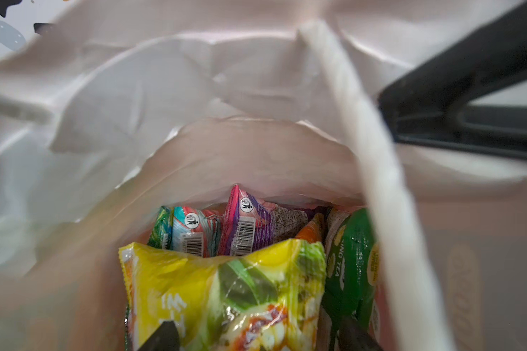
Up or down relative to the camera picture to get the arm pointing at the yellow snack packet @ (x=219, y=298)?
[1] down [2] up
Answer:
[2]
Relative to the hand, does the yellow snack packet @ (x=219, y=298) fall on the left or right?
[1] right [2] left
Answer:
[2]
